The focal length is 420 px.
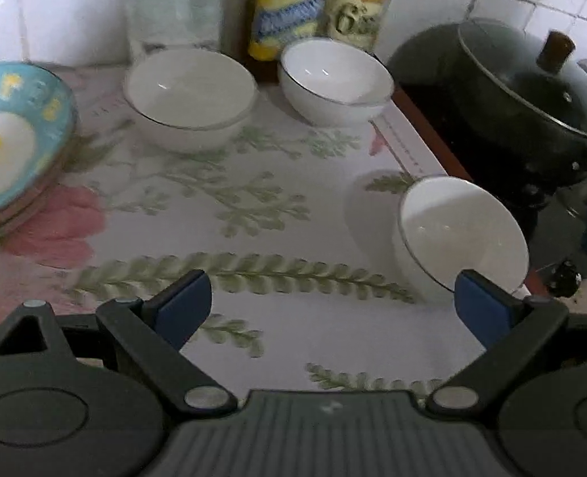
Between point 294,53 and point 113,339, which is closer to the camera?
point 113,339

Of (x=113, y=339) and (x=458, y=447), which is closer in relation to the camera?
(x=458, y=447)

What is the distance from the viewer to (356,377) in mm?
289

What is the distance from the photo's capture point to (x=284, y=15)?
1.303 feet

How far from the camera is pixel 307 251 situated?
348 mm

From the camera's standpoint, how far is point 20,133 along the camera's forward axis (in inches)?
12.63

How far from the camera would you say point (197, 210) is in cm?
34.8

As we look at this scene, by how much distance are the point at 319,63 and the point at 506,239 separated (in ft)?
0.889

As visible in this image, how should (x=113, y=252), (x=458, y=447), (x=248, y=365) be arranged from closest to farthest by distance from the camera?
1. (x=458, y=447)
2. (x=248, y=365)
3. (x=113, y=252)

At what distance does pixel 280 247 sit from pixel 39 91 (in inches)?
10.66

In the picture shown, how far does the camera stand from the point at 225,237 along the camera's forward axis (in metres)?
0.340

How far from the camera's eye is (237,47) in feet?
1.558

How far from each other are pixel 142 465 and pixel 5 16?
1.564ft

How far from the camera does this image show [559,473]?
0.139ft

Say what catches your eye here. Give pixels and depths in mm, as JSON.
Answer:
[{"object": "floral cloth", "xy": [211, 195], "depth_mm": 361}, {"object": "dark pot", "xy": [522, 99], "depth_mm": 377}]

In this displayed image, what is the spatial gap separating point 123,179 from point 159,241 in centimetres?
7.2

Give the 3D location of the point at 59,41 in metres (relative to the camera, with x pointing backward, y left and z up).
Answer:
(-0.384, 0.265, 0.205)

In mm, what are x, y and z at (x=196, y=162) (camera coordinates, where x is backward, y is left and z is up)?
(-377, 88, 67)
